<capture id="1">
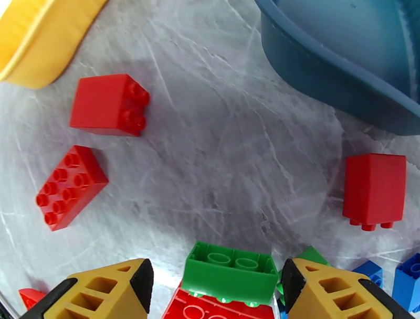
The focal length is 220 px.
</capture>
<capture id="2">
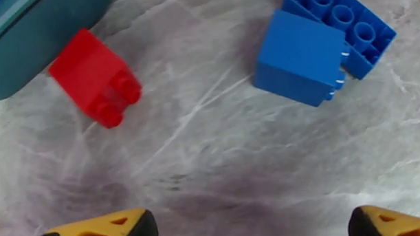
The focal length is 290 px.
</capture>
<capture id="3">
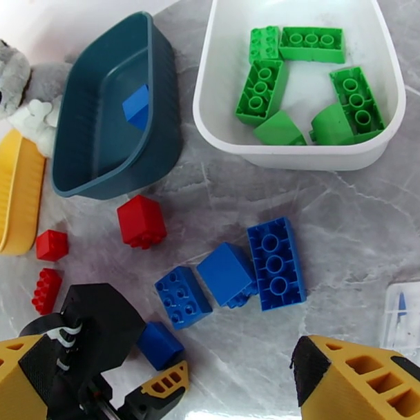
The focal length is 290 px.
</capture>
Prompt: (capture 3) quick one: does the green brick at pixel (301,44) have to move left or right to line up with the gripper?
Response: Left.

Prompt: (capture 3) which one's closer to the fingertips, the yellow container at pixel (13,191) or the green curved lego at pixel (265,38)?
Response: The green curved lego.

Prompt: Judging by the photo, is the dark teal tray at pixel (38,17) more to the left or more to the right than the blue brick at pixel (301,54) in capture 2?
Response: Left.

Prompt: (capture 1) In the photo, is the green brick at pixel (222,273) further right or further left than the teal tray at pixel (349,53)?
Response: Left.

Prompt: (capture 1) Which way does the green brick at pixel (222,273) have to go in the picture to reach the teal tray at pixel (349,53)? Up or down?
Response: Up.

